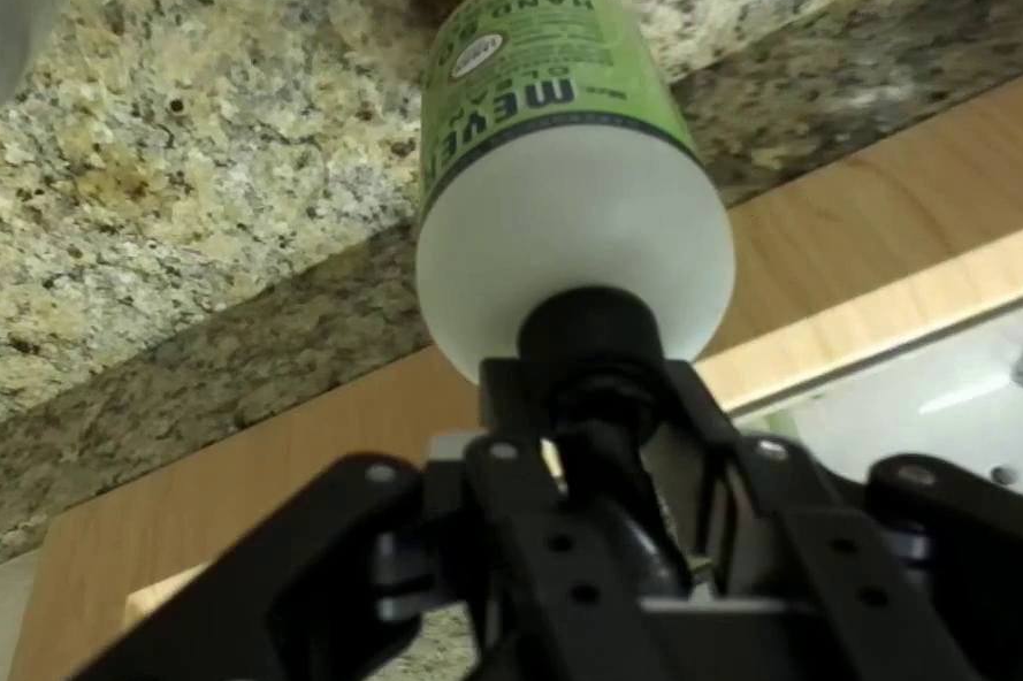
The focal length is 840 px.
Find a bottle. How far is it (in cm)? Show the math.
Location: (569, 191)
Opposite edges: (423, 185), (697, 157)
Apparent size = √((697 − 423)² + (185 − 157)²) = 275 px
True size ≈ 6.0 cm
Depth = focal length × true size / apparent size = 840 × 6.0 / 275 = 18.3 cm
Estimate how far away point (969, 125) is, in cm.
26.5
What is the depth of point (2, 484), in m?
0.397
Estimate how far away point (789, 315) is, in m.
0.257
